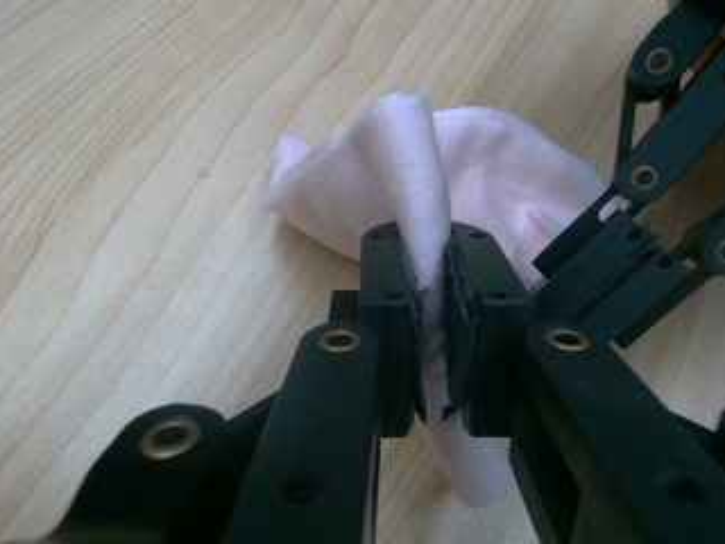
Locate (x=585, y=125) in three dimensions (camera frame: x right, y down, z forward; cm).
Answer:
(8.2, -5.3, 17.5)

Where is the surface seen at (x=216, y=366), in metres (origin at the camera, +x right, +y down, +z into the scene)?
(-0.038, 0.024, 0.128)

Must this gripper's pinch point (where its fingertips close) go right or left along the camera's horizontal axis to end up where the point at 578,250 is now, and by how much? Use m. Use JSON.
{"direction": "right", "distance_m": 0.030}

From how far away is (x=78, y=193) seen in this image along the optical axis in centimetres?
15.0

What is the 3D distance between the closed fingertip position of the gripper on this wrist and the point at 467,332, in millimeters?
34

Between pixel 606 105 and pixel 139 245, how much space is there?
170mm

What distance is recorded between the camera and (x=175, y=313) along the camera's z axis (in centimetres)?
13.5

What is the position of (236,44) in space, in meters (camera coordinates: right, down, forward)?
(-0.047, -0.085, 0.184)

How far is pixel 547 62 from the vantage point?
0.190 meters

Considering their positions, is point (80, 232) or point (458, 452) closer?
point (458, 452)

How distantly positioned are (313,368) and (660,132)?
0.264ft

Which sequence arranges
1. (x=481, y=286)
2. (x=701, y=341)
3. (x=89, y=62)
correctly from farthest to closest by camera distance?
(x=89, y=62) > (x=701, y=341) > (x=481, y=286)

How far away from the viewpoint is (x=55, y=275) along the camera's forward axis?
138mm

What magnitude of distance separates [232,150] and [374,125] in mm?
87

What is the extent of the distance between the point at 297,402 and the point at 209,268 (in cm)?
8.9

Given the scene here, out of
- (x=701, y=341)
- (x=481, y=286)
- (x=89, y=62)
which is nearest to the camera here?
(x=481, y=286)

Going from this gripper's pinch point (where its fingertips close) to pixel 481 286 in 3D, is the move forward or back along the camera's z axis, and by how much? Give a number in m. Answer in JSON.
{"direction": "back", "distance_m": 0.036}

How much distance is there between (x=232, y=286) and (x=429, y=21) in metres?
0.136

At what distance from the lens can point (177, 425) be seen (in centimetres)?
6.1

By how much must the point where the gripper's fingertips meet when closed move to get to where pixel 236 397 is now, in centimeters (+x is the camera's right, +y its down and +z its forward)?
(-4.7, 2.5, 1.3)

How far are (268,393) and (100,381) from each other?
0.042 meters

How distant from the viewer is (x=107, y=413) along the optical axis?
122 millimetres

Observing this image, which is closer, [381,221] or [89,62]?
[381,221]

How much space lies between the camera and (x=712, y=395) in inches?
5.14

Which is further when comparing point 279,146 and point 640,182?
point 279,146

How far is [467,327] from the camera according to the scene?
0.254ft

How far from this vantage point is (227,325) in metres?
0.134
